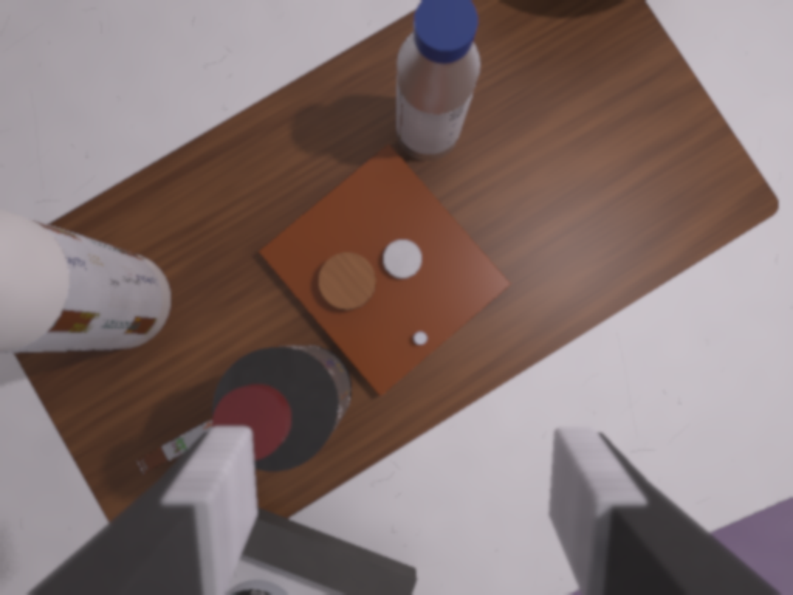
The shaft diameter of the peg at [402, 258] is 2.5 centimeters.
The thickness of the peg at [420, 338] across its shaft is 0.8 centimeters.
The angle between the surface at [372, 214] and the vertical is 90°.
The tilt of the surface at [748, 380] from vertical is 90°.
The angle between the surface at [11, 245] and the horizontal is 64°.
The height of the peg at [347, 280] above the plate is 1.2 centimeters.
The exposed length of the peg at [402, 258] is 0.8 centimeters.
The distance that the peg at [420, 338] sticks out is 0.8 centimeters.
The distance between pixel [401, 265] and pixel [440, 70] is 13.3 centimeters.
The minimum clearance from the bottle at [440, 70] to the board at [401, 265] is 0.8 centimeters.
